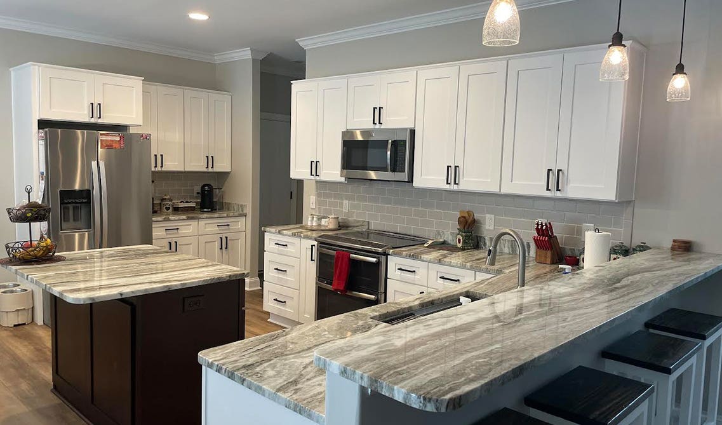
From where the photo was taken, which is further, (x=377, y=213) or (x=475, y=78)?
(x=377, y=213)

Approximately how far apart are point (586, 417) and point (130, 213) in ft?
14.8

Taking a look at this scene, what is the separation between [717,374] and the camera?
2.74 m

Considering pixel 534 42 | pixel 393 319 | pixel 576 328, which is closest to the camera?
pixel 576 328

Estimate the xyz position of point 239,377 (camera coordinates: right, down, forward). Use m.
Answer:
(-0.37, 0.50, 1.63)

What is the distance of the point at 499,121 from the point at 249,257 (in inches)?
143

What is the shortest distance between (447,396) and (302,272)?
3.74 meters

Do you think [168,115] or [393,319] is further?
[168,115]

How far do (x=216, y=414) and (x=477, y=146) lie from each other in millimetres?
2704

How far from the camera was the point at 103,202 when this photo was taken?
192 inches

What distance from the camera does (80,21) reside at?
4.98 meters

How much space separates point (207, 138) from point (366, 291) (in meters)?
3.09

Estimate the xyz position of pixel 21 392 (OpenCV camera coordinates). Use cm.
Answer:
(-221, 117, 353)

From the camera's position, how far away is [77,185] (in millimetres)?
4762

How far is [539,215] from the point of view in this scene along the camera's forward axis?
3.92m

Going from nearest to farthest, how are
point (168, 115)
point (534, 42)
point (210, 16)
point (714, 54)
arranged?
point (714, 54), point (534, 42), point (210, 16), point (168, 115)

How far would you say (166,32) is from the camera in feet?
17.6

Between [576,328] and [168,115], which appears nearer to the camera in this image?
[576,328]

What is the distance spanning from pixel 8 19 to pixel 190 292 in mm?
3771

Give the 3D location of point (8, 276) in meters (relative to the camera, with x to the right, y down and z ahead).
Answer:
(-3.36, 0.61, 5.17)

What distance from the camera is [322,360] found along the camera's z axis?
123cm

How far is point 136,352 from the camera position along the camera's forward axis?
2672mm

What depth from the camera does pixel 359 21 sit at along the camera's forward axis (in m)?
4.68
